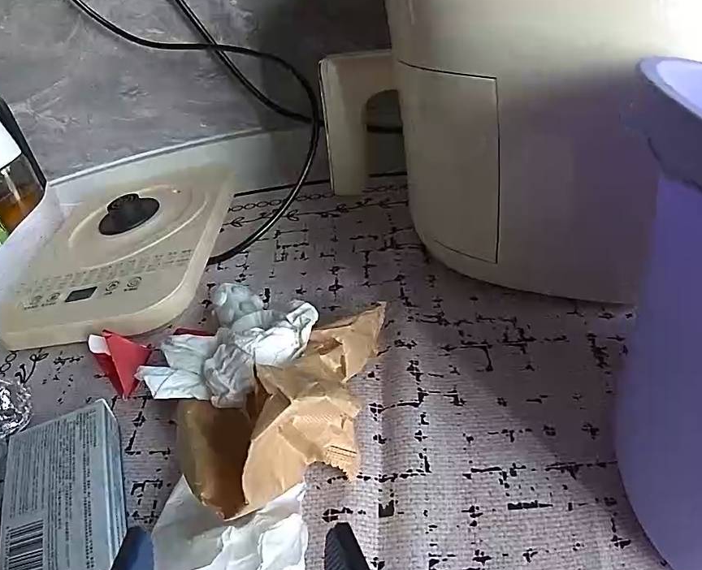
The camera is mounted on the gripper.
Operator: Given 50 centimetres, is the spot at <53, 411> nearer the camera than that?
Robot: Yes
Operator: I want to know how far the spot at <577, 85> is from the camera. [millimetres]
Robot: 212 millimetres
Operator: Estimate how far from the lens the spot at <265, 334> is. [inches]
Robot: 8 inches
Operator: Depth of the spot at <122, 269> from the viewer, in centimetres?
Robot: 33 centimetres
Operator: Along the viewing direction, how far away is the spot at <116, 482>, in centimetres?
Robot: 20 centimetres
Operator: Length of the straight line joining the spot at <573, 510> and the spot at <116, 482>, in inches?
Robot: 8 inches
